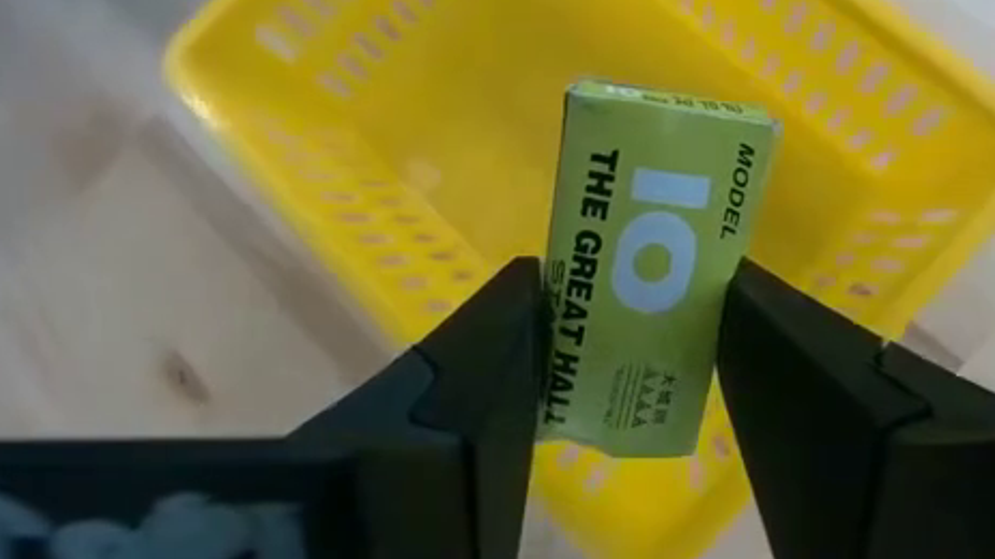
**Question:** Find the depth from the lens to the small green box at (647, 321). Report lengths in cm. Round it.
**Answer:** That's 10 cm.

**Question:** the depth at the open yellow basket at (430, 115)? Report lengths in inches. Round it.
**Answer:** Estimated at 8 in.

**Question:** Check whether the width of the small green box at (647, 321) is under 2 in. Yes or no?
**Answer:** yes

